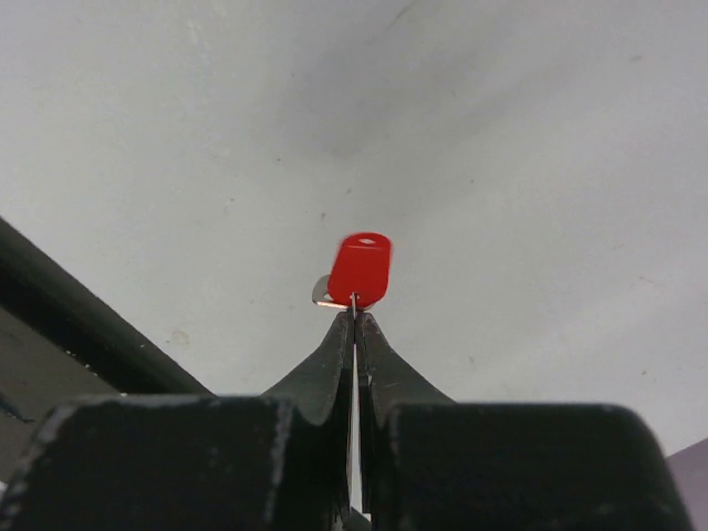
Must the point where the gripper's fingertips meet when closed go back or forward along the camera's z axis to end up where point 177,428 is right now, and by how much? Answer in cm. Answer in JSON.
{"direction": "back", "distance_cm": 11.7}

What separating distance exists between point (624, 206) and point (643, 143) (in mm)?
41

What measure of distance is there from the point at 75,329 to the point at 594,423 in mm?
308

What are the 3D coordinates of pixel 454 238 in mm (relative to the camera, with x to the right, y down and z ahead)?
(60, -19, 274)

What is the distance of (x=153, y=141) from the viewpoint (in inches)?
8.54

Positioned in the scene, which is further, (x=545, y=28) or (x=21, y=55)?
(x=545, y=28)

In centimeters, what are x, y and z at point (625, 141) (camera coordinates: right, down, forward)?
(16.2, -7.7, 26.0)

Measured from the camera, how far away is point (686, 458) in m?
0.48

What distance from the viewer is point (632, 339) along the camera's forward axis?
35.0 centimetres

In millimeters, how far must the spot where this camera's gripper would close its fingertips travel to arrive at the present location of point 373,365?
56

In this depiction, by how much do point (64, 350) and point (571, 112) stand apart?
1.105 feet

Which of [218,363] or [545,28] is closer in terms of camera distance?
[545,28]

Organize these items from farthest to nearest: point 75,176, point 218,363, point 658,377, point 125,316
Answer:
point 658,377, point 218,363, point 125,316, point 75,176

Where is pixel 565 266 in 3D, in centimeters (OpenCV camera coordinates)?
(14.4, -0.2, 30.1)

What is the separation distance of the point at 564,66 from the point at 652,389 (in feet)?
1.02

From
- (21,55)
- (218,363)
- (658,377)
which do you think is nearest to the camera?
(21,55)

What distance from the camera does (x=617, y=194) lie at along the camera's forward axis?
0.914 ft

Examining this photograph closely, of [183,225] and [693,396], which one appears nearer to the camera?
[183,225]

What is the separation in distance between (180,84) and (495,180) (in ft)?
0.59

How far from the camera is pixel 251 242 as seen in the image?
25.4cm

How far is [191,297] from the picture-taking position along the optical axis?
10.49 inches

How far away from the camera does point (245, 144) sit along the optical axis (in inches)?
8.85

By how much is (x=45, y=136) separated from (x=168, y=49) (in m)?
0.07

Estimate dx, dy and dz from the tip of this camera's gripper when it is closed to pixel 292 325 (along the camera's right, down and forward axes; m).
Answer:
(-0.043, 0.021, 0.139)

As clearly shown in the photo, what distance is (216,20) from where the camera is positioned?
195 mm

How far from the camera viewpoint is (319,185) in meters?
0.24

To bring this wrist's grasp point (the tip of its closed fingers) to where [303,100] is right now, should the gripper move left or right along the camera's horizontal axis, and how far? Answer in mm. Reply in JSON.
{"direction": "left", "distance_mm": 27}
